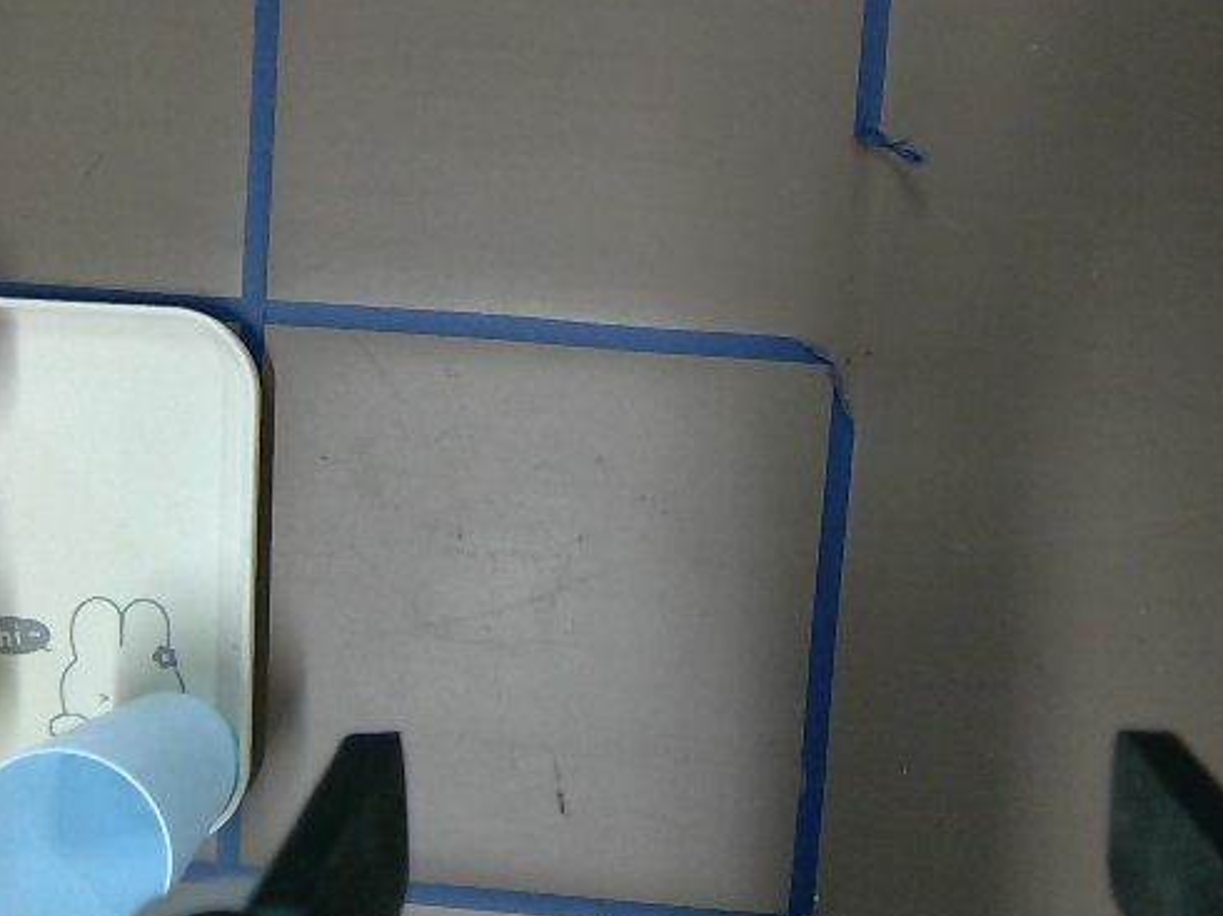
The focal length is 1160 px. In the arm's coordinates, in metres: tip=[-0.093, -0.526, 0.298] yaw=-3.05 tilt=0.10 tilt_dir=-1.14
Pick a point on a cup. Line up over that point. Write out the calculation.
Cup: at (83, 827)
Going straight down, the gripper lands at: (743, 466)
Offset right in the image ≈ -0.261 m
Offset up in the image ≈ -0.136 m
Image right, in the arm's axes = (cos(yaw), sin(yaw)) = (cos(-3.05), sin(-3.05)) = (-0.996, -0.091)
Image up, in the arm's axes = (-sin(yaw), cos(yaw)) = (0.091, -0.996)
Move = offset right × image right + offset up × image up = -0.261 × (-0.996, -0.091) + (-0.136) × (0.091, -0.996) = (0.248, 0.159) m
New position = tip + move = (-0.093, -0.526) + (0.248, 0.159) = (0.155, -0.367) m
Length of the move = √(0.248² + 0.159²) = 0.295 m
Lined up to begin with (within 0.02 m)? 0.295 ≥ 0.02, so no
